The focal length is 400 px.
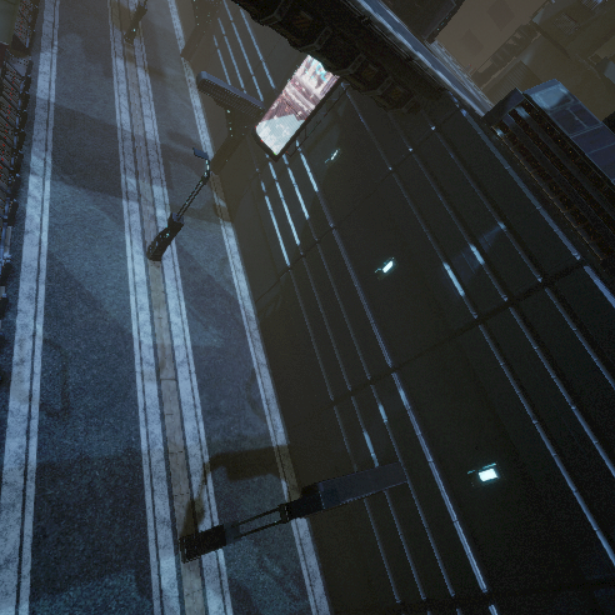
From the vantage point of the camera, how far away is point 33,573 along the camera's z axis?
978 centimetres

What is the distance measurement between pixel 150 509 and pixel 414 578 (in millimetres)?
7747

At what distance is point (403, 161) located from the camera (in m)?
13.6

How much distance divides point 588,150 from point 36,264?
16.9 metres

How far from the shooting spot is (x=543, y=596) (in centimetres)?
984

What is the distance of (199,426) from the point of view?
14.3 metres

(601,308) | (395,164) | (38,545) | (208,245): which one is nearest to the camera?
(601,308)

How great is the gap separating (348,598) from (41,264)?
15075 mm

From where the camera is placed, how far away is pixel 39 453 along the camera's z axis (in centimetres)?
1094

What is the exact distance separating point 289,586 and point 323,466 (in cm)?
369

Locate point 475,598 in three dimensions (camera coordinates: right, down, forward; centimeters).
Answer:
(431, 742, 1109)

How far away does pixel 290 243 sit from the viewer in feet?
57.0

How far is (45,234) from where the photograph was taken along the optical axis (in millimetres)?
14099

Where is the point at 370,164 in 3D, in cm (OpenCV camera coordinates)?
(231, -534, 1443)

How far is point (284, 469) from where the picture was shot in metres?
15.7

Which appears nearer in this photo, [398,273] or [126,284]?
[398,273]

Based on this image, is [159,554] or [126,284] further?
[126,284]

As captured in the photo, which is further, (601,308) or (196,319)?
(196,319)

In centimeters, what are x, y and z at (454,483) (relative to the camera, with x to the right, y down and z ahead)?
(401, 475, 1153)

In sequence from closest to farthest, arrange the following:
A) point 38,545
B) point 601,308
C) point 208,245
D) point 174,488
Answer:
point 601,308 < point 38,545 < point 174,488 < point 208,245

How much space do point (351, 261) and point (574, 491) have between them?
9.18m

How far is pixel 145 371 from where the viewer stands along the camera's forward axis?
552 inches

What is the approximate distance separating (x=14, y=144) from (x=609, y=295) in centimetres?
2008
